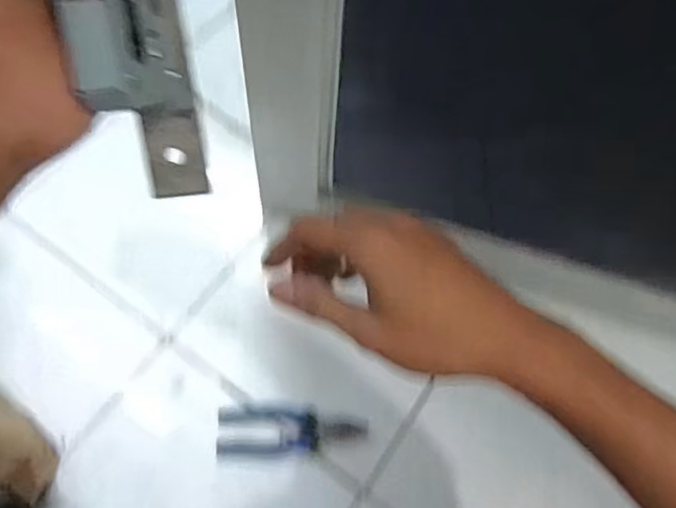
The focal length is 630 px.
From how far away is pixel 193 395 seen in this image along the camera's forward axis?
0.773 metres

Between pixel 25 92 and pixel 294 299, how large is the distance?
23.0 cm

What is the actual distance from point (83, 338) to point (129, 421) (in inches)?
4.89

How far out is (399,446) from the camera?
0.762 meters

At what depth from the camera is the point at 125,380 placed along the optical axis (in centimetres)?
78.3

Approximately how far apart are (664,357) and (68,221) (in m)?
0.805

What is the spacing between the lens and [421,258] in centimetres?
33.7

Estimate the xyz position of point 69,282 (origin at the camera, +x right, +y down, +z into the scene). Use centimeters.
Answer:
(-35.0, 3.4, 83.0)

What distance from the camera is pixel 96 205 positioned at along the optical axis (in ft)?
2.885

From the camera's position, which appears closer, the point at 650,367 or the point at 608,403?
the point at 608,403

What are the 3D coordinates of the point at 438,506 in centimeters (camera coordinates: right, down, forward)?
(11.5, 28.4, 74.3)

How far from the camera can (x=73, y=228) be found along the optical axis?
2.835ft

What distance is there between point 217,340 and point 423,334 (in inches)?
20.09

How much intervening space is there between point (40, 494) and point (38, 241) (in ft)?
1.060

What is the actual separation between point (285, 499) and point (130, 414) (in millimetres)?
207

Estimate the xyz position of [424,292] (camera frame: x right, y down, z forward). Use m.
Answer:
(0.046, 0.020, 0.336)

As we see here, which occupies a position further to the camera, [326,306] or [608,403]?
[326,306]

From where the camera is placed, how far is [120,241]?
86.1cm

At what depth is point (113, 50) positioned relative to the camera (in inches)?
6.42

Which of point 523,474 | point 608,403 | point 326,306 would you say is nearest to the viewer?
point 608,403

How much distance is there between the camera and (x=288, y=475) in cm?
74.5

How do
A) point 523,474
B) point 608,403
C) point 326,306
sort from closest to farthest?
point 608,403, point 326,306, point 523,474
